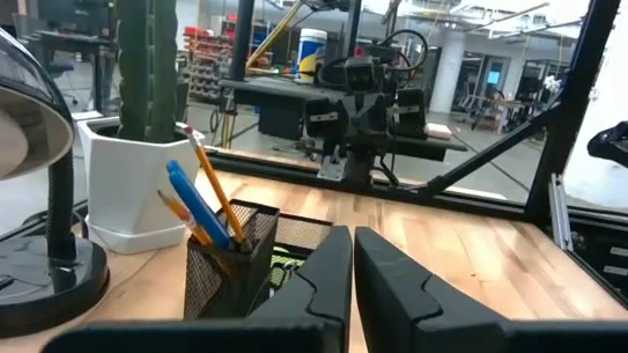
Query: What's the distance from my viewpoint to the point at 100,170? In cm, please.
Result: ~45.3 centimeters
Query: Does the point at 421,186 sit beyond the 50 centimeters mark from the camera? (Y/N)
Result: Y
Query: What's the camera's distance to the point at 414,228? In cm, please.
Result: ~69.0 centimeters
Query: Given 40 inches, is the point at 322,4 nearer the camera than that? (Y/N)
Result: N
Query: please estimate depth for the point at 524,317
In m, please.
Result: ~0.469 meters
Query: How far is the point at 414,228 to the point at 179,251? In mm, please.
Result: ~409 millimeters
